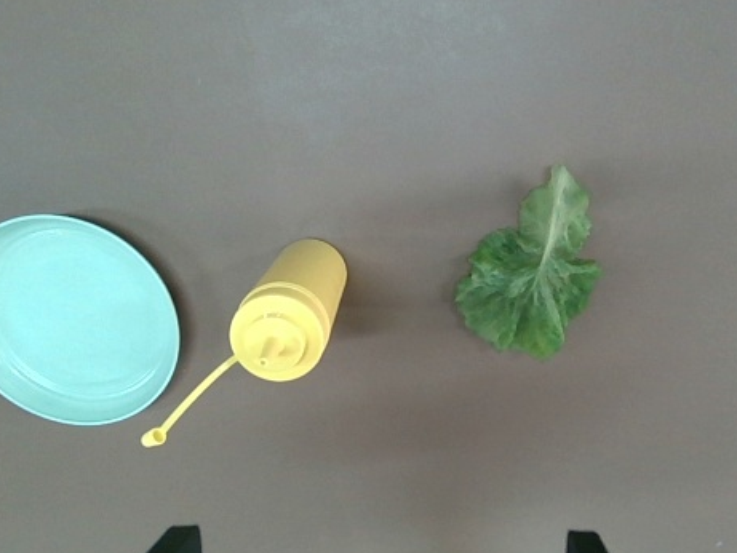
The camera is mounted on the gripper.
gripper opening for the green lettuce leaf seen at (x=531, y=278): 4.2 inches.
the mint-green plate seen at (x=64, y=320) distance from the yellow squeeze bottle seen at (x=288, y=312): 11.6 inches.
farther from lens, the green lettuce leaf seen at (x=531, y=278) or the yellow squeeze bottle seen at (x=288, y=312): The green lettuce leaf.
longest extent of the green lettuce leaf seen at (x=531, y=278): 6.3 inches.
the mint-green plate seen at (x=64, y=320) depth estimate: 22.1 inches.
